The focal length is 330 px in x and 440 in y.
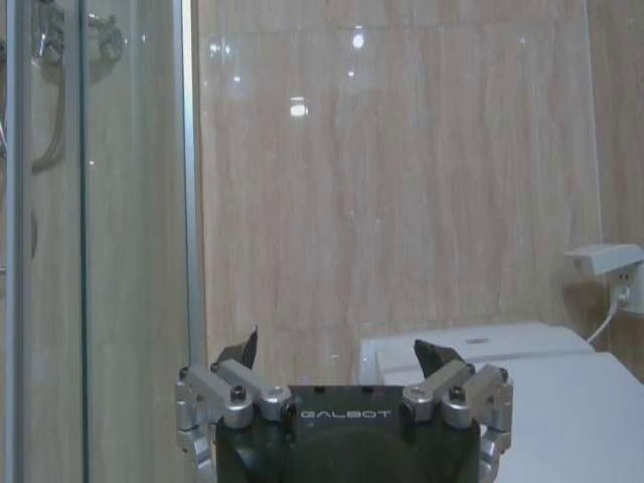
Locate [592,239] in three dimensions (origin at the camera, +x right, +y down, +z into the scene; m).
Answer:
(0.655, -0.007, 0.782)

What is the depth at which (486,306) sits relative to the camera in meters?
0.772

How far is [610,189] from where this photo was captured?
2.708 ft

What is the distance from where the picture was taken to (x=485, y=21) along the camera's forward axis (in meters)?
0.851

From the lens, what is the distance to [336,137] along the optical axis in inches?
30.76

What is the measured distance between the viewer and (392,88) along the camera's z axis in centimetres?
79.1

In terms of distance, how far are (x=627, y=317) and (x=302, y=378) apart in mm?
802

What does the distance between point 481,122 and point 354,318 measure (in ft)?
1.638

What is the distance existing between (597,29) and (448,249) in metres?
0.580

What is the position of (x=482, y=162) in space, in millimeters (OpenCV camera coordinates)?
(404, -154, 820)

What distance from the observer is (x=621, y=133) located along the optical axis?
0.785 m

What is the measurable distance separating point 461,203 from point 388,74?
29.8 centimetres

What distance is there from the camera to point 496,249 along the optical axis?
0.780 m

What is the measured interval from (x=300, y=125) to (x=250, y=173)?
148 mm

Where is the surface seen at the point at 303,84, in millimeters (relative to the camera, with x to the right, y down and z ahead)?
(-47, -293, 797)

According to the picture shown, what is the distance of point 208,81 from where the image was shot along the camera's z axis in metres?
0.802

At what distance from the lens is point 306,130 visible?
0.785 metres

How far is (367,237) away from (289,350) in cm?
26.1
